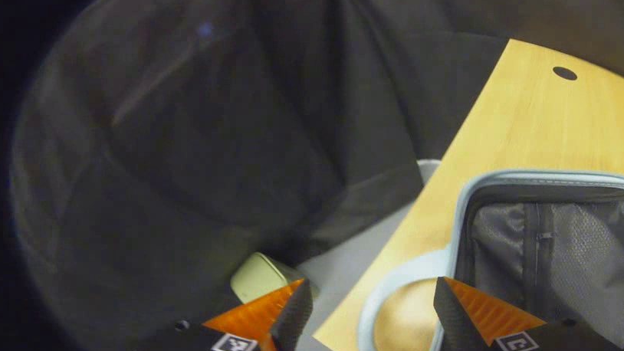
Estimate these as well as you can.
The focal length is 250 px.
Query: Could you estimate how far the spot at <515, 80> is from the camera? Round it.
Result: 29 centimetres.
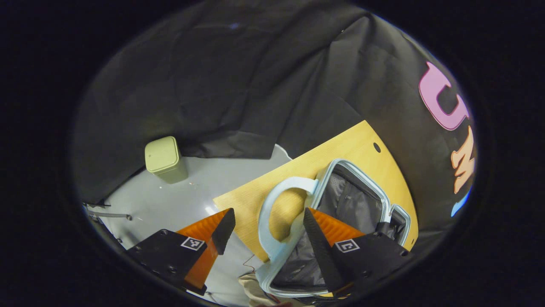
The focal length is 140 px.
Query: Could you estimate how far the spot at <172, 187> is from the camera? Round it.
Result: 74 centimetres.
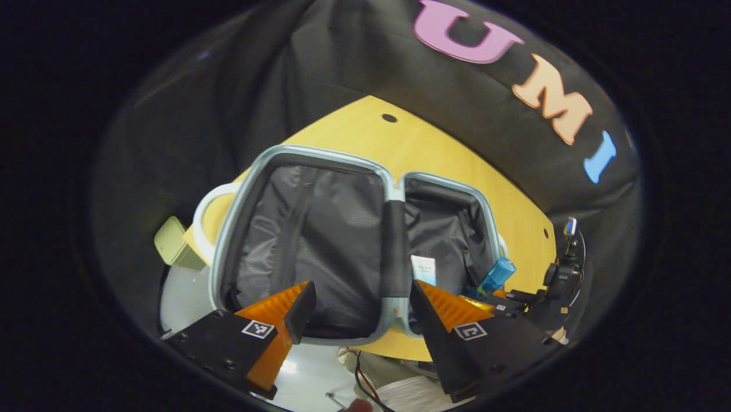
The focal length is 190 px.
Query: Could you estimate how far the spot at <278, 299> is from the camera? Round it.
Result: 10 centimetres.
